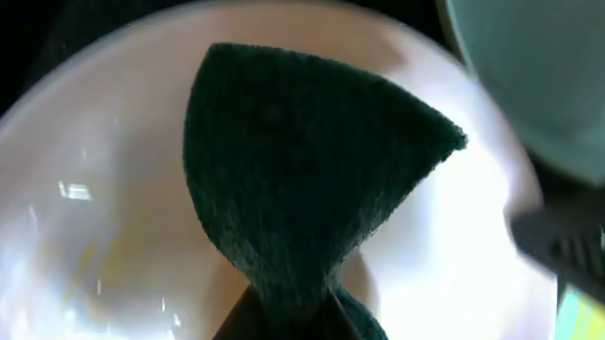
distance the sponge @ [297, 177] to the spot at [413, 143] ... 2.4 centimetres.
depth reading for the spot at [314, 299] ... 7.6 centimetres.
range offset the spot at [599, 59] behind the spot at [413, 143] ... 8.1 centimetres.
farthest of the spot at [374, 296] and the spot at [570, 278] ... The spot at [374, 296].
the sponge @ [297, 177] range from camera ... 8.0 centimetres.
the spot at [588, 84] / the spot at [599, 59] distance ... 1.2 centimetres.
the spot at [588, 84] observed depth ... 16.0 centimetres.
sensor-to-spot at [266, 279] distance ... 7.6 centimetres.
